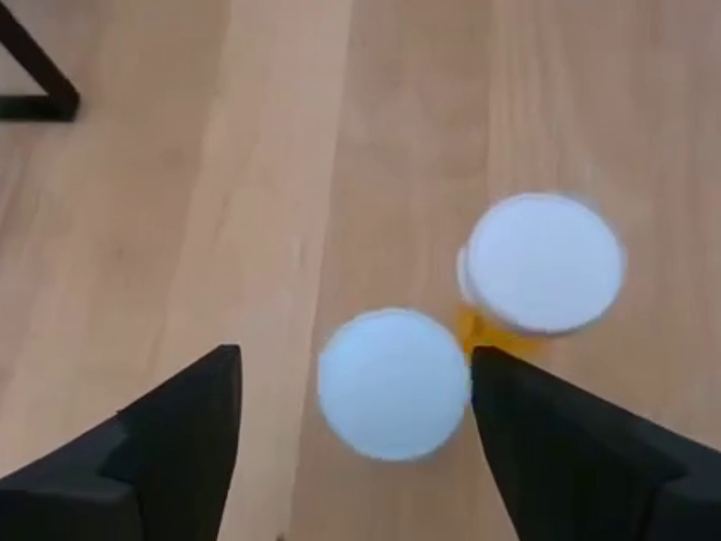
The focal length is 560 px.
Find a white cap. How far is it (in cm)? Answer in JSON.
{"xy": [393, 363], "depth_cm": 9.3}
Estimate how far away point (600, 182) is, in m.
0.161
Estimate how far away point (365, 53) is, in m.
0.190
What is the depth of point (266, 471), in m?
0.150
